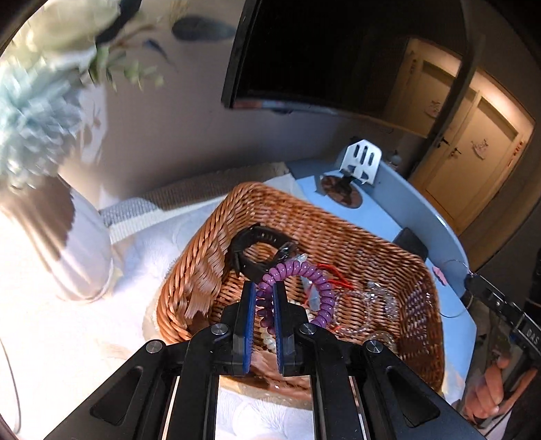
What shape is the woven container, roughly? A rectangle with rounded corners.
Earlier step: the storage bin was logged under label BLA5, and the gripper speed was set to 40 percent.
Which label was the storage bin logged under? BLA5
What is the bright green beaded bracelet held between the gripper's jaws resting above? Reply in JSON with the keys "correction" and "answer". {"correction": "The beaded bracelet is purple, not green.", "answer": "a woven brown basket"}
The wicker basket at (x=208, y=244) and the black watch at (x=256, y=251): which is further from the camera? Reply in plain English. That would be the black watch.
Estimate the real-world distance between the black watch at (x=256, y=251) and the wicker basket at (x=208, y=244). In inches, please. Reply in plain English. approx 2.7 inches
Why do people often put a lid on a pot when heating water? A lid keeps the heat in, so the water boils sooner.
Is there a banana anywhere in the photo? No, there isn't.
